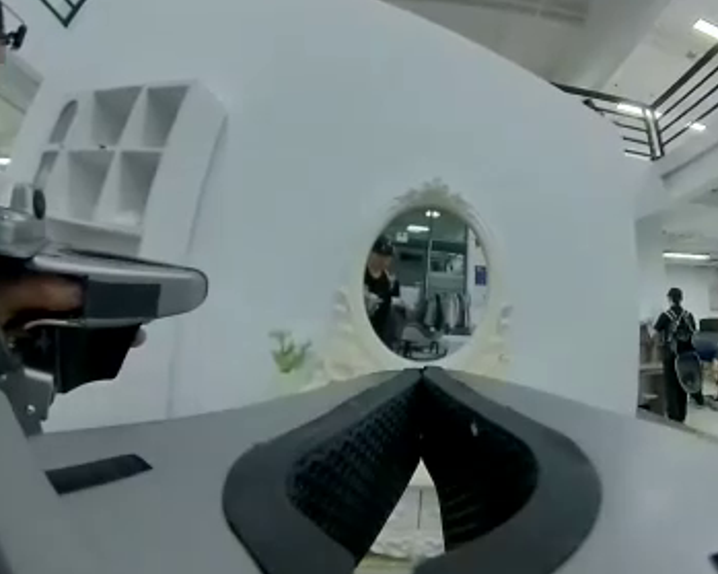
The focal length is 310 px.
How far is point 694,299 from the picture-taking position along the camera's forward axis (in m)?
3.421

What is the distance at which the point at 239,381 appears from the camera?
43.78 inches

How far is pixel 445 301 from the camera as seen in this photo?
1.083 m

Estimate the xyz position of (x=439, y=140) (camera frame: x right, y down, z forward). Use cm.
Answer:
(30.3, -56.2, 108.2)

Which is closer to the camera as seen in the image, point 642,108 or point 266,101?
point 266,101

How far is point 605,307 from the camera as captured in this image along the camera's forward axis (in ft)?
3.207

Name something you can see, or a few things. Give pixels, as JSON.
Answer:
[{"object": "mirror", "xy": [431, 276]}]

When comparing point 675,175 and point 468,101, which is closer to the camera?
point 468,101

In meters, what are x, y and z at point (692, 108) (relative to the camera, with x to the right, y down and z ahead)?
(3.299, -1.633, 1.667)

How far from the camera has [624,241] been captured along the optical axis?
97.8cm

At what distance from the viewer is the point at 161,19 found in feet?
4.358

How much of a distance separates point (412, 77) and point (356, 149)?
0.430 meters

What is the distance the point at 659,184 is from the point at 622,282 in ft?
8.740

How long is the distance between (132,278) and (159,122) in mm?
1429

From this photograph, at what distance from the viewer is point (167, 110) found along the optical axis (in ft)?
3.686

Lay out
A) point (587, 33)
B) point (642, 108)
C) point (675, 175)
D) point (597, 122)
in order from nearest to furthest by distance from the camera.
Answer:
point (597, 122) < point (675, 175) < point (642, 108) < point (587, 33)

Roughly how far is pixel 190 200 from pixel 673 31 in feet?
19.371

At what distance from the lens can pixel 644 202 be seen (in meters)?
2.521
